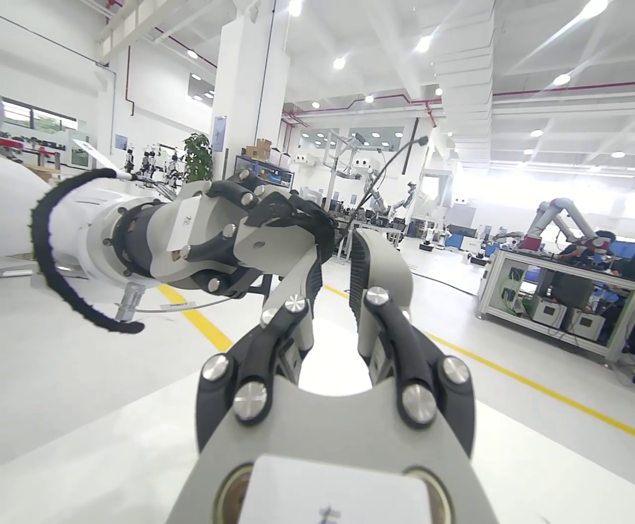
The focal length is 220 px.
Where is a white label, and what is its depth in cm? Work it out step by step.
Position in the image: (287, 490)
Endpoints: (247, 489), (426, 489)
Span in the image = 426 - 247 = 179 px
Actual span ≈ 3.5 cm
Distance = focal length × actual span / span in the image = 220 × 3.5 / 179 = 4.3 cm
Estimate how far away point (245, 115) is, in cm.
446.1
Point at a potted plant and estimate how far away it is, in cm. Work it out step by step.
Position in the image: (197, 144)
Endpoints: (184, 158), (211, 155)
Span in the image = √((211 - 184)² + (158 - 155)²) = 27 px
Actual span ≈ 57.3 cm
Distance = focal length × actual span / span in the image = 220 × 57.3 / 27 = 466.9 cm
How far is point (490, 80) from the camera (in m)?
4.150
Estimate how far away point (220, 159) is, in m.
4.554
